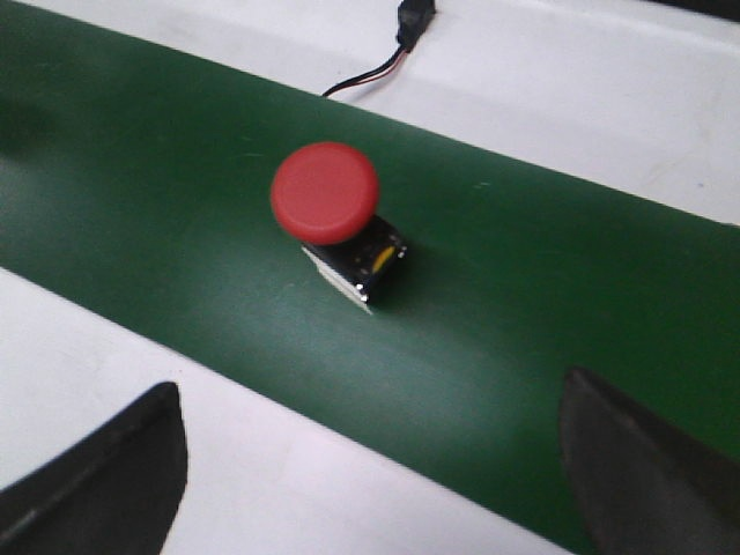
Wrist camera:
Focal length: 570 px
Does the end effector need a leftward or rightward shift to align with the red button?
A. right B. left
Answer: B.
Looking down the gripper's axis, how far ahead of the tips is the red button?
A. 2.9 inches B. 2.0 inches
Answer: A.
What's the vertical misalignment between the gripper heading and the red button, seen in the wrist cam?
A. 1.2 inches up B. 1.2 inches down
Answer: A.
